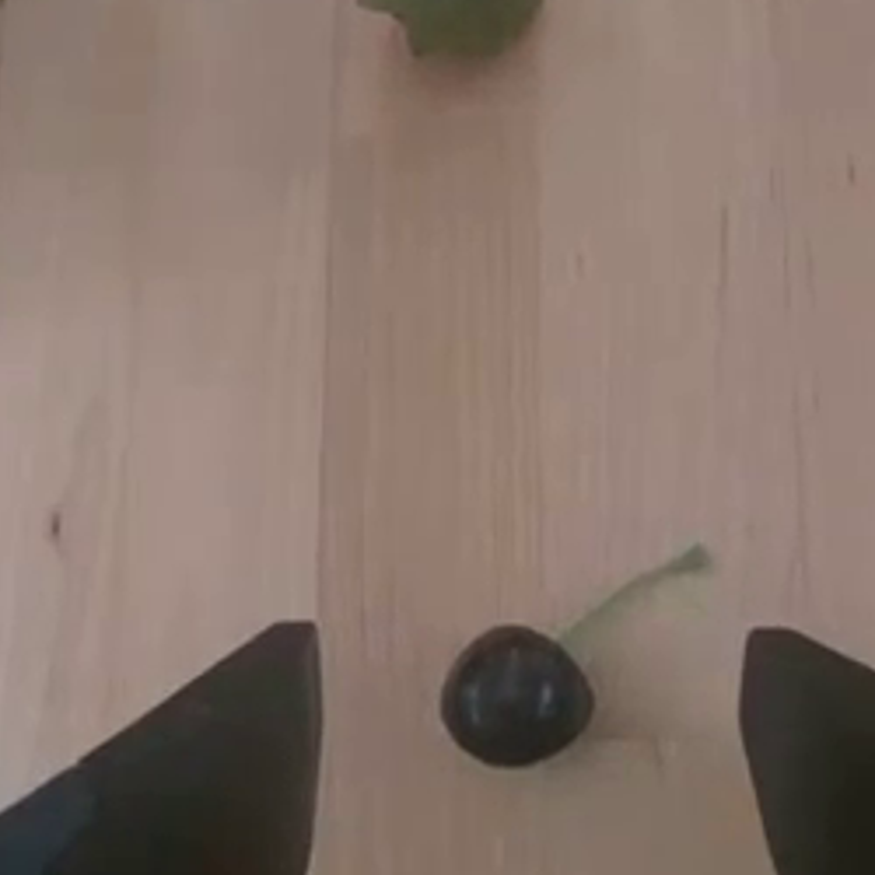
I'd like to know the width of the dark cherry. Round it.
2 cm

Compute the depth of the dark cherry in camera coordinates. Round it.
19 cm

